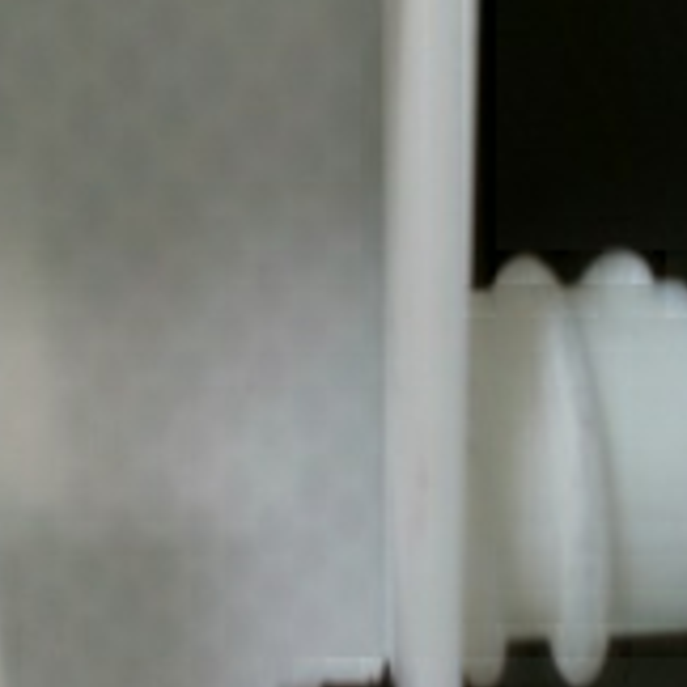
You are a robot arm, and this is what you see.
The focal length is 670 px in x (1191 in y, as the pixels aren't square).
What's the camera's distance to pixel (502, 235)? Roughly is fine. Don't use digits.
Four inches.
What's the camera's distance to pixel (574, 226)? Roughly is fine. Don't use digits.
Four inches.
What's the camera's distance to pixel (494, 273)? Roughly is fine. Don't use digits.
Four inches.
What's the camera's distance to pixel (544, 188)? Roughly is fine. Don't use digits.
Four inches.
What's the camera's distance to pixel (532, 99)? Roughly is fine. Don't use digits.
Four inches.
